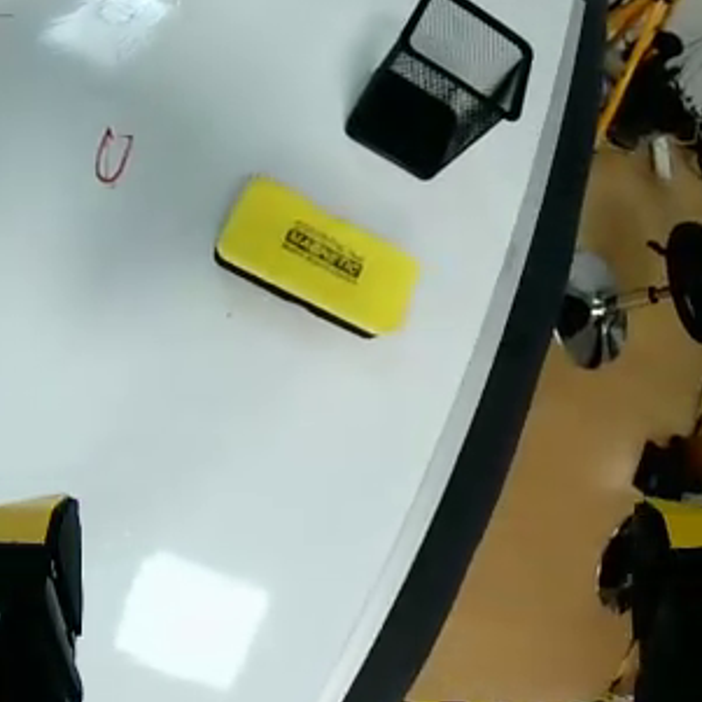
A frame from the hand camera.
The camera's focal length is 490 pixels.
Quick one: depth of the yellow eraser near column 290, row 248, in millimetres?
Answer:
262 mm
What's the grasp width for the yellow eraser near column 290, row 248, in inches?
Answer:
2.1 in
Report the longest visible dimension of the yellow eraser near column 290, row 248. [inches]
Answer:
4.4 in
